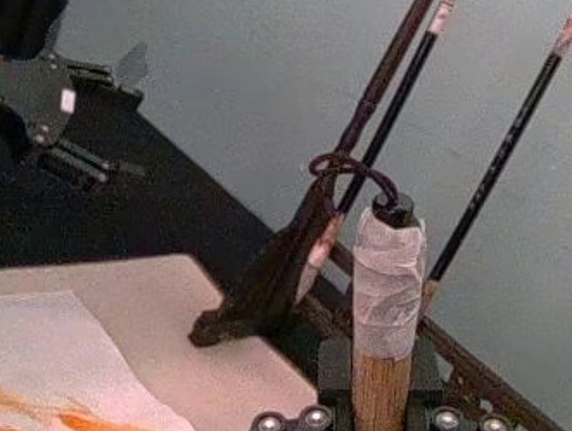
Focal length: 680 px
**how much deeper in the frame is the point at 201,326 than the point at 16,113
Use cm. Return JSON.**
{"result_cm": 9.2}

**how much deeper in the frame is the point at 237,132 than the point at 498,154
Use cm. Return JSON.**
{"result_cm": 40.1}

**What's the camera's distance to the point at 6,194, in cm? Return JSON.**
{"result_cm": 58.7}

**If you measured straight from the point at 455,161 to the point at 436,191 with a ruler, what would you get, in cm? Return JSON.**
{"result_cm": 3.3}

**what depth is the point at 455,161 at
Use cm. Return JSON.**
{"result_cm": 60.3}

